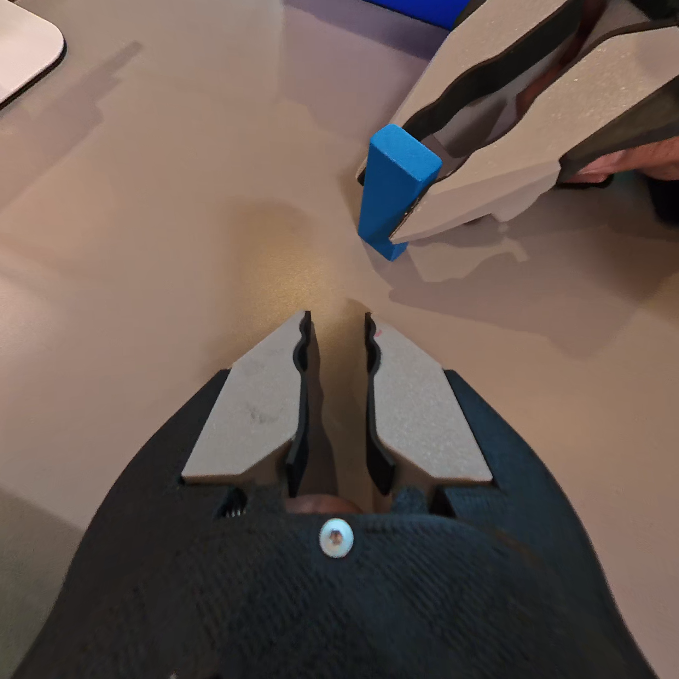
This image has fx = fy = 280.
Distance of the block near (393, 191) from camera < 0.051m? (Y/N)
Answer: N
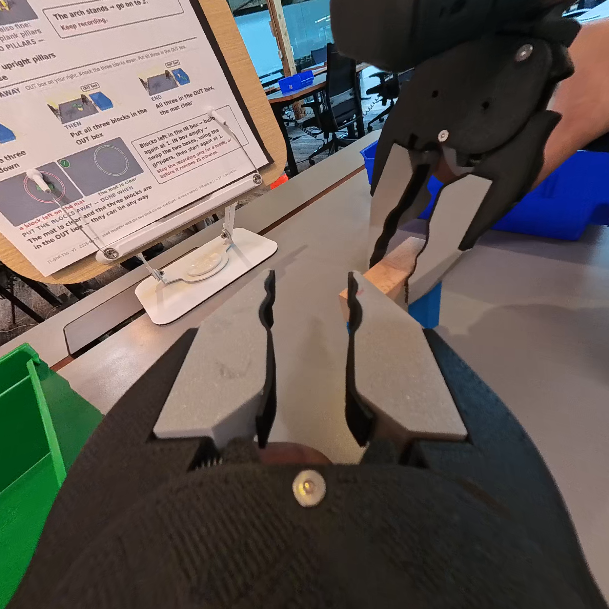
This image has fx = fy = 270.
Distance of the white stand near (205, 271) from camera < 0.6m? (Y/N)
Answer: Y
